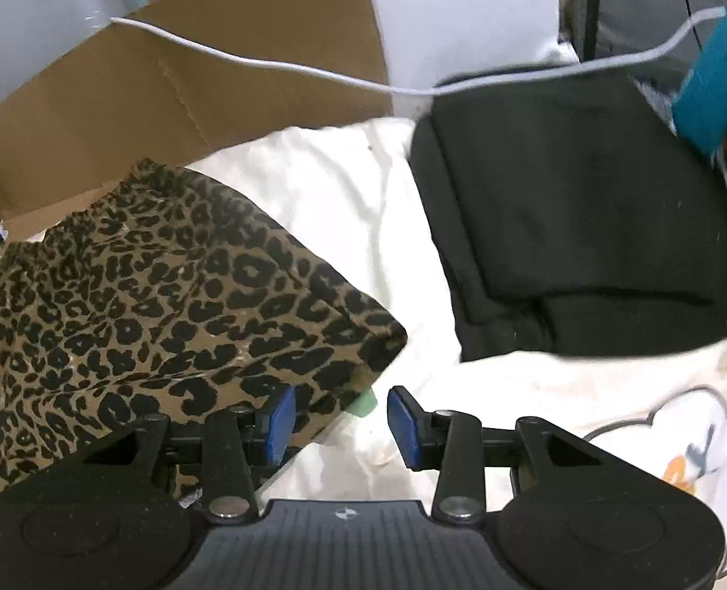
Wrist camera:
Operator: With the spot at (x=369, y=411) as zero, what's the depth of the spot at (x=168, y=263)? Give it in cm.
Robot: 9
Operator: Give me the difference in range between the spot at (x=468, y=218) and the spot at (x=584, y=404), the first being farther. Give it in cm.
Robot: 6
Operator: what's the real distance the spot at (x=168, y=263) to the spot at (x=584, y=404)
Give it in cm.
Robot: 31
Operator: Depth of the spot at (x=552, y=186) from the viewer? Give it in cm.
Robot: 23
